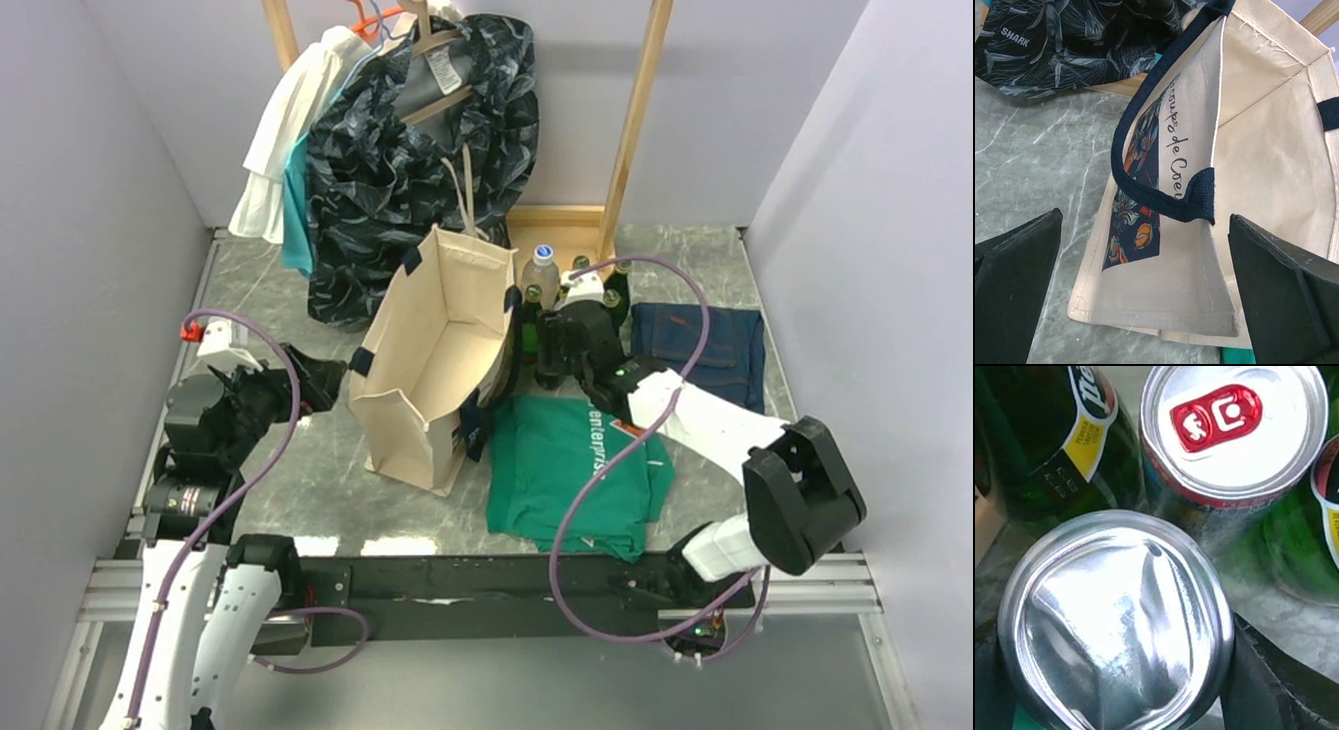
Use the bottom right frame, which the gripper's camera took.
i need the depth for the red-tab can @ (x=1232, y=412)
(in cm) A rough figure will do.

14

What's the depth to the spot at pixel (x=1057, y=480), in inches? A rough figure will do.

6

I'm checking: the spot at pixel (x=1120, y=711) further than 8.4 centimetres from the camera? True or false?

True.

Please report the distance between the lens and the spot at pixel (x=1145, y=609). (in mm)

113

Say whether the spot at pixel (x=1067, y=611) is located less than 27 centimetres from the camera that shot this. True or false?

True.

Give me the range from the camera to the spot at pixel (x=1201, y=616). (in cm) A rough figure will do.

11

